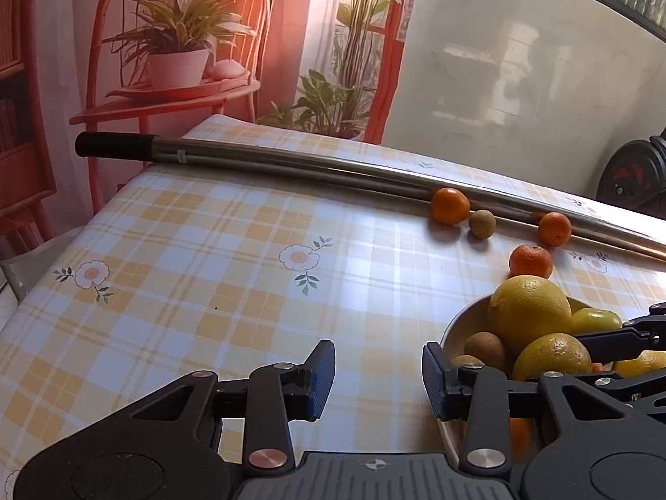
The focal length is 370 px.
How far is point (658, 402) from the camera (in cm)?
9.5
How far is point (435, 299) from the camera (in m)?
0.28
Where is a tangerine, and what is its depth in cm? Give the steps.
Location: (451, 207)
Edges: (447, 225), (452, 188)
Span in the image = √((452 - 447)² + (225 - 188)²) = 37 px
Actual span ≈ 3.5 cm
Distance from the camera = focal length × actual span / span in the image = 370 × 3.5 / 37 = 35.0 cm
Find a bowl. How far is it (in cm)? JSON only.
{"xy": [472, 319], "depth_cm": 23.2}
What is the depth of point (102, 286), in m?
0.21
